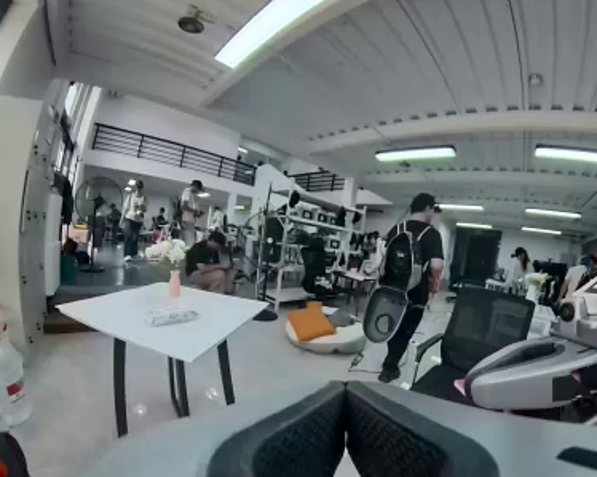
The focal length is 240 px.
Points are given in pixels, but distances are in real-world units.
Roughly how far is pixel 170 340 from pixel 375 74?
281.7 cm

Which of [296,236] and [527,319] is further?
[296,236]

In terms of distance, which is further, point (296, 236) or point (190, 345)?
point (296, 236)

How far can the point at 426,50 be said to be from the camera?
1.680 m

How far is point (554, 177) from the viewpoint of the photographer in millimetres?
2782

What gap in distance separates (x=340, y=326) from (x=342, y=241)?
93.29 inches

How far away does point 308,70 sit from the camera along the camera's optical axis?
2407mm

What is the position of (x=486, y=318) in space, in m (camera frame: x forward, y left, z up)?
(1.088, -1.082, -0.454)

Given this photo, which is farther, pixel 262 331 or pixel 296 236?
pixel 296 236

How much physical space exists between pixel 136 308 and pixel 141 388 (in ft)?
3.132

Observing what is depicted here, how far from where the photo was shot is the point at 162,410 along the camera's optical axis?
122.4 cm

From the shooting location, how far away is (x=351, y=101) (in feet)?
9.354

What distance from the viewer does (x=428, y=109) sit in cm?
254.5

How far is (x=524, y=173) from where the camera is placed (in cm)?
318.3

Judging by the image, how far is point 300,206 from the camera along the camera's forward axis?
407.3 cm

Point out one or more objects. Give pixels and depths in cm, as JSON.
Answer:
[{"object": "pack", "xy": [170, 316], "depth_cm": 85.4}]

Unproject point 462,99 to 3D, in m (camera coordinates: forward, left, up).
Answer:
(2.157, -1.758, 1.632)

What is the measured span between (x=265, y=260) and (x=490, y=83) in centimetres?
380.7
